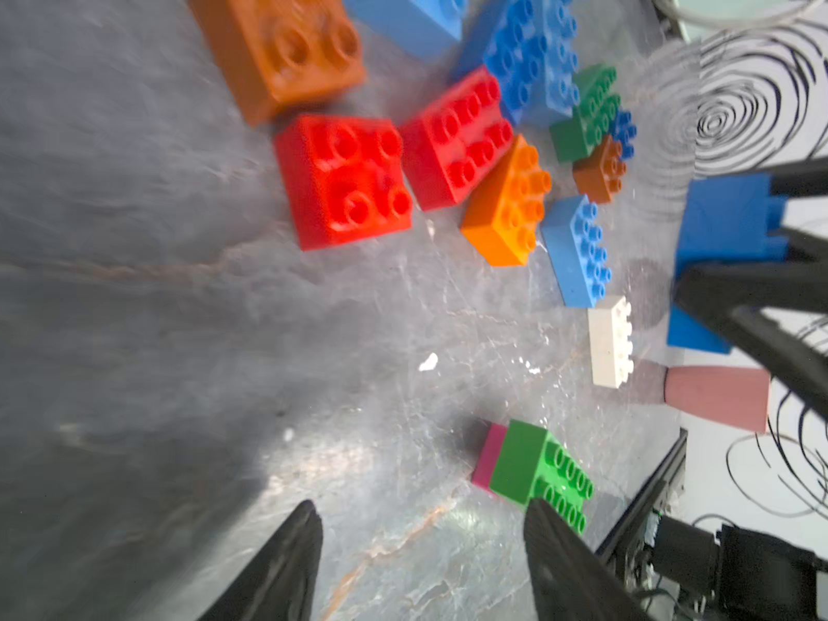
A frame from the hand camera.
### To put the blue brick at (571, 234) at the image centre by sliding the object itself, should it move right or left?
left

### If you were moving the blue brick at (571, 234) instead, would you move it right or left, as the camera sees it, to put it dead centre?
left

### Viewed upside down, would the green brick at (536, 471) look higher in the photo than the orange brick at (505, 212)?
yes

